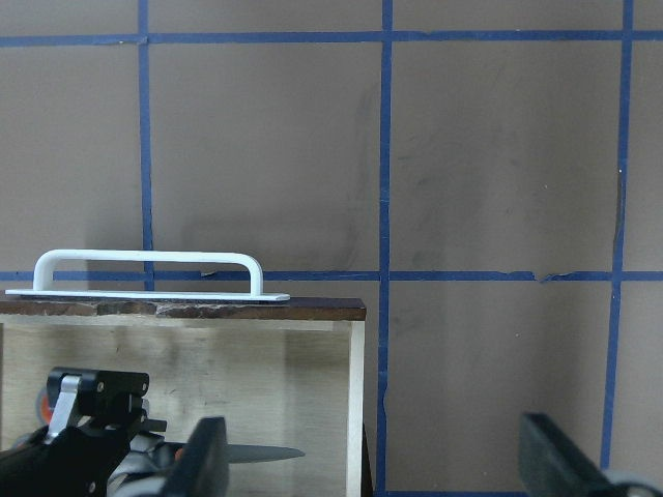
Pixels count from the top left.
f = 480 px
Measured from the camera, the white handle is 35 cm away.
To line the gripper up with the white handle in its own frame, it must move 3 cm up.
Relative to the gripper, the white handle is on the left.
